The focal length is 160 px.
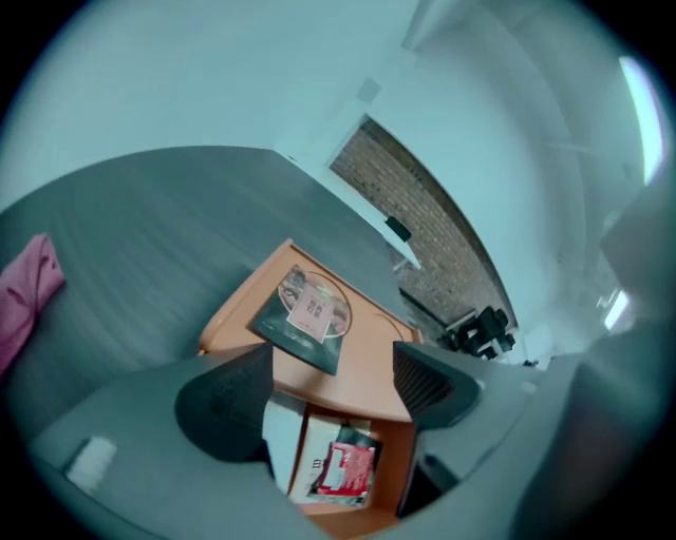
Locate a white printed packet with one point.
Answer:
[314,446]

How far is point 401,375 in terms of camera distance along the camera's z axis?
74 millimetres

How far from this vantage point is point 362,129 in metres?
1.252

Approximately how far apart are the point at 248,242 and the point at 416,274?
7.478 ft

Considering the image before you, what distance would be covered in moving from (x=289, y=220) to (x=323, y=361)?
319 mm

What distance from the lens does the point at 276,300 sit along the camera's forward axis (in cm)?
12.6

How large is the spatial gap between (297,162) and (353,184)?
3.091 feet

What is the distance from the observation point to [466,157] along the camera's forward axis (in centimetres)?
111.5

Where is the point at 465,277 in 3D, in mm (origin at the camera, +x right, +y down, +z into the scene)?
(1977, 136, 2023)

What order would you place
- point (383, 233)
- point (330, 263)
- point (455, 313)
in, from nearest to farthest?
point (330, 263) < point (383, 233) < point (455, 313)

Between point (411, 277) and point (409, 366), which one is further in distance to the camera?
point (411, 277)

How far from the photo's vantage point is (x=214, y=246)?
19.1cm

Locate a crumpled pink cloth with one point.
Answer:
(26,290)

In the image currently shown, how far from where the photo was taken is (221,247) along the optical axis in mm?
198

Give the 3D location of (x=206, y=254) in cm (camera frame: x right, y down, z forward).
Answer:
(-16.7, -1.9, 17.5)

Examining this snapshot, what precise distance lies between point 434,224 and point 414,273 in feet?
2.411

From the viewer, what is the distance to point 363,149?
1365mm

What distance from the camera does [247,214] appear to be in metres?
0.276

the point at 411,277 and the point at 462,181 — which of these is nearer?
the point at 462,181
